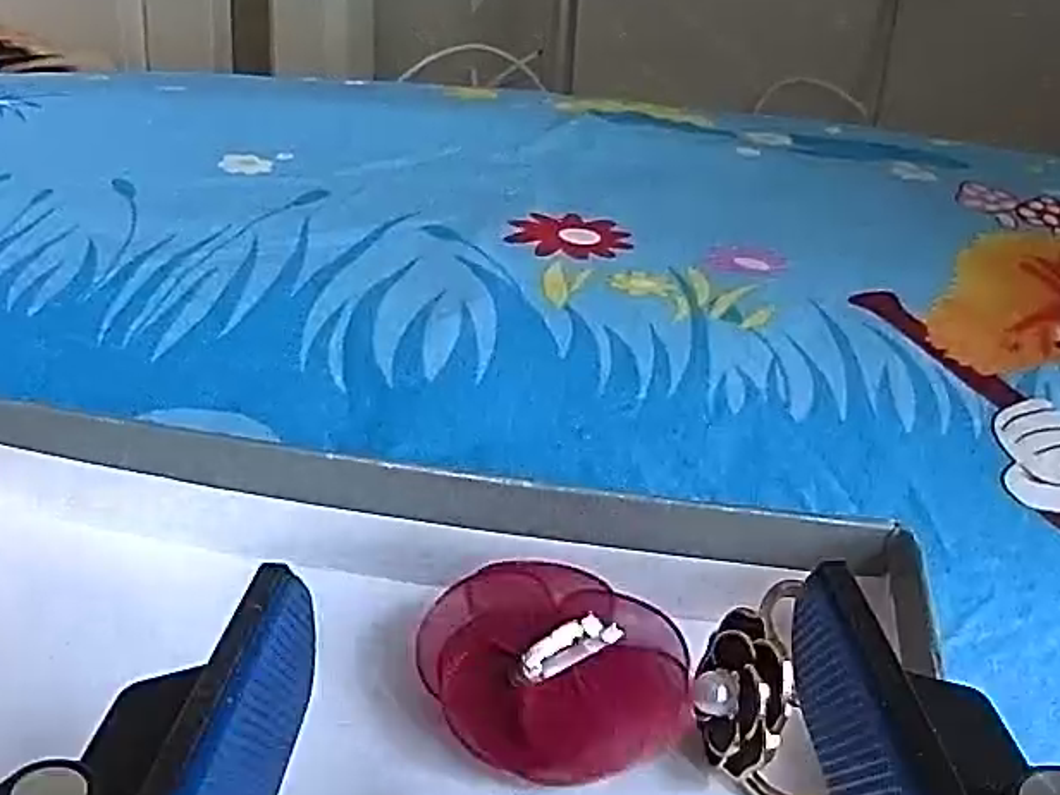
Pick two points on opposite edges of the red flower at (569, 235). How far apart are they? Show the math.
Physical span: about 4.2 cm
Edge pixels: (507, 233), (632, 239)
Apparent span = sqrt((632 - 507)^2 + (239 - 233)^2) = 125 px
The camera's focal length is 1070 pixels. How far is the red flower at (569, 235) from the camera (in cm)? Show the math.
Depth = focal length * physical span / apparent span = 1070 * 4.2 / 125 = 36.0 cm
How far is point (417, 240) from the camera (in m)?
0.342
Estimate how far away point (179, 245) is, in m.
0.330
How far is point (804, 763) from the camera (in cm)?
17.9
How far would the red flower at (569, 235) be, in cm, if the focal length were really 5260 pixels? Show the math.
Depth = focal length * physical span / apparent span = 5260 * 4.2 / 125 = 176.7 cm
